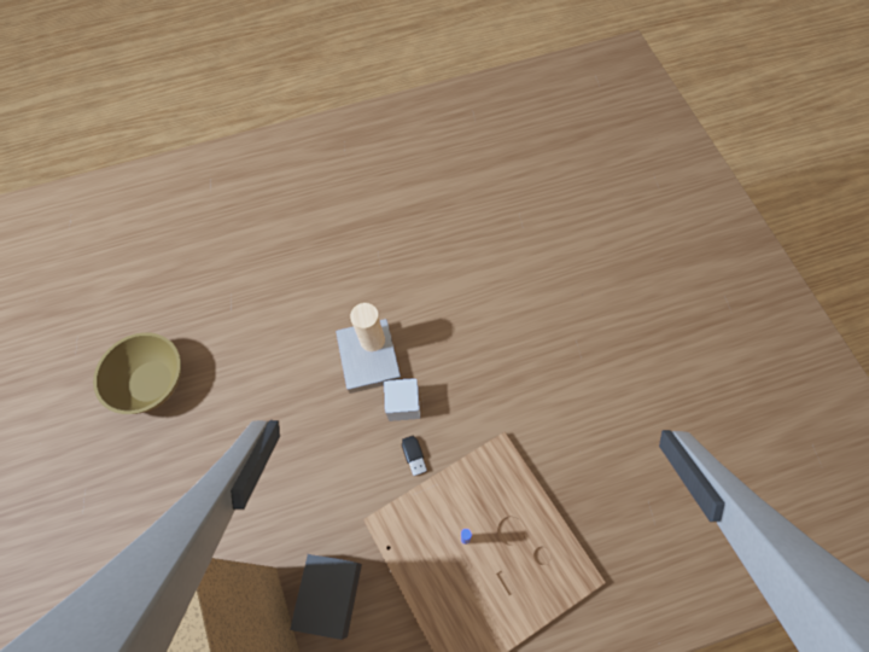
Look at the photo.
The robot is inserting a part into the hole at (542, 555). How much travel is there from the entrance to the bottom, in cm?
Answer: 0.4 cm.
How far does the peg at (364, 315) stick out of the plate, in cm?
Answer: 5.5 cm.
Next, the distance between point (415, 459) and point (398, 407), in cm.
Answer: 4.9 cm.
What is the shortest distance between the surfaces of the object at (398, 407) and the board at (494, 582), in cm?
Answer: 5.3 cm.
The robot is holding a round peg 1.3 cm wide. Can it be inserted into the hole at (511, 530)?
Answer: Yes.
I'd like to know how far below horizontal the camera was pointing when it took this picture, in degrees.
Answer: 65 degrees.
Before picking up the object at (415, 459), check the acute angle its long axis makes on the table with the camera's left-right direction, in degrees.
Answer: 70 degrees.
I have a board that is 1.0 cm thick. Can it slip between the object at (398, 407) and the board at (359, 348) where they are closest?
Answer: No.
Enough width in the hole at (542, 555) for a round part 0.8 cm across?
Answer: Yes.
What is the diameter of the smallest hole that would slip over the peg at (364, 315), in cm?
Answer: 2.4 cm.
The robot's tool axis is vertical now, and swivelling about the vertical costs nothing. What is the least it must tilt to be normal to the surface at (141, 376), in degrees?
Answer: 0 degrees.
